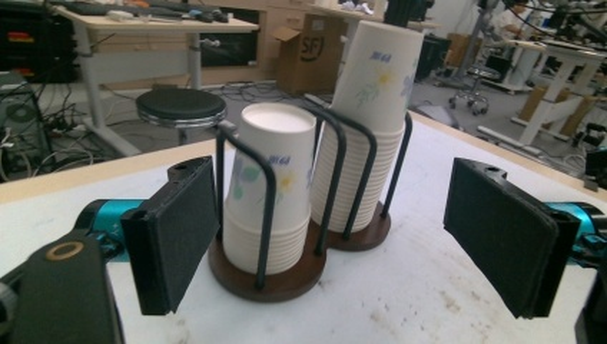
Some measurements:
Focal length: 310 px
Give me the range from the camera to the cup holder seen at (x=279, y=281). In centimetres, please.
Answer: Roughly 25.2 cm from the viewpoint.
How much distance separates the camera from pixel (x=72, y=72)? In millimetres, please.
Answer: About 2203 mm from the camera.
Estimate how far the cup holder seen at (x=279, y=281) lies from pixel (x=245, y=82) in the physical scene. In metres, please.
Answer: The distance is about 2.806 m.
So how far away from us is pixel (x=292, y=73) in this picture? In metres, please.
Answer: It's about 2.644 m away.
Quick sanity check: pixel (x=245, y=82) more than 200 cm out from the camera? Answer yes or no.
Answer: yes
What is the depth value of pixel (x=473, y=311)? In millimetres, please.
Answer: Roughly 269 mm from the viewpoint.
